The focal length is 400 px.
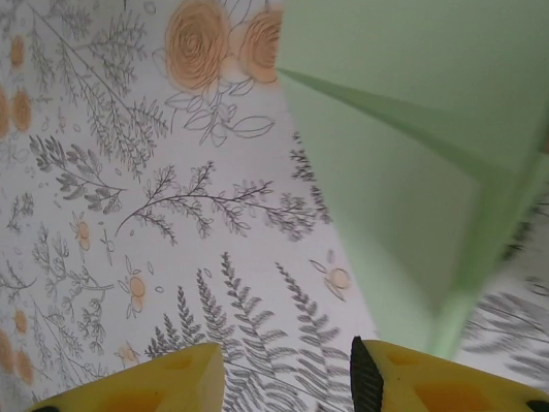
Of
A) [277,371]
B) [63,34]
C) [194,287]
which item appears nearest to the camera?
[277,371]

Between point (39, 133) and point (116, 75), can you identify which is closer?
point (116, 75)

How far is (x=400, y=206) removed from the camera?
0.422ft

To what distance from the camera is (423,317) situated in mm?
128

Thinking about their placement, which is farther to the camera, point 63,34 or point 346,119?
point 63,34

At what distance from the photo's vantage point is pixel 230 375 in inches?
7.29

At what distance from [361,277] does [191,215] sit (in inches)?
3.42

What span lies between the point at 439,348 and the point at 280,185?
79 millimetres

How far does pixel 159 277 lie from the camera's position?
209 millimetres

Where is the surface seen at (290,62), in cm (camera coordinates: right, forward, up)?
(0.6, 14.8, 5.3)

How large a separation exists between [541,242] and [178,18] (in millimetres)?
166

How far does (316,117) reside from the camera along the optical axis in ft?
0.471

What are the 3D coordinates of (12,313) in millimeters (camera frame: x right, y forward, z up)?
(-213, 331, -88)

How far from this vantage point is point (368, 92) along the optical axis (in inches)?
5.16

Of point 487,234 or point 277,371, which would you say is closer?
point 487,234

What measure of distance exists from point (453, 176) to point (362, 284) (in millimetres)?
48

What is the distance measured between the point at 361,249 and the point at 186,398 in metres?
0.088

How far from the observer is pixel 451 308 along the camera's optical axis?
12.3 centimetres

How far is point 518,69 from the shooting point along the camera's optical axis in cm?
10.5

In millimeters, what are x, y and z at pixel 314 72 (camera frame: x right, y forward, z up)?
(14, 142, 47)

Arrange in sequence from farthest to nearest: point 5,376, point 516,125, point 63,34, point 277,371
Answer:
1. point 5,376
2. point 63,34
3. point 277,371
4. point 516,125

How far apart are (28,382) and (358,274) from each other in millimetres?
319

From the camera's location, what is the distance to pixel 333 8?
5.32 inches
